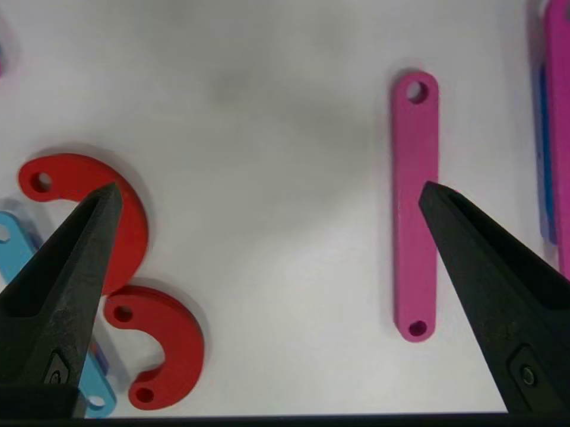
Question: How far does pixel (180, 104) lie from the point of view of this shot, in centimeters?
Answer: The depth of pixel (180, 104) is 16.3 cm.

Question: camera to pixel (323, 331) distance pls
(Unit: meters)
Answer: Relative to the camera, pixel (323, 331) sits at a depth of 0.202 m.

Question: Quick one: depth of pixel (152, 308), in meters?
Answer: Pixel (152, 308) lies at roughly 0.182 m from the camera.

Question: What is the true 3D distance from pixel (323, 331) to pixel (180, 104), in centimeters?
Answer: A string stretched from pixel (323, 331) to pixel (180, 104) would measure 13.3 cm.

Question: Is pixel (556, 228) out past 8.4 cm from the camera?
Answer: yes

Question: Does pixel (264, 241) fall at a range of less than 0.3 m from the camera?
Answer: yes

